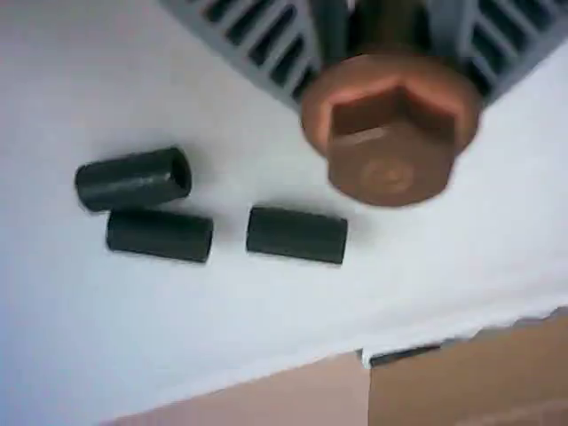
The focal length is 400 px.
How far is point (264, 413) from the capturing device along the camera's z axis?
21.7 cm

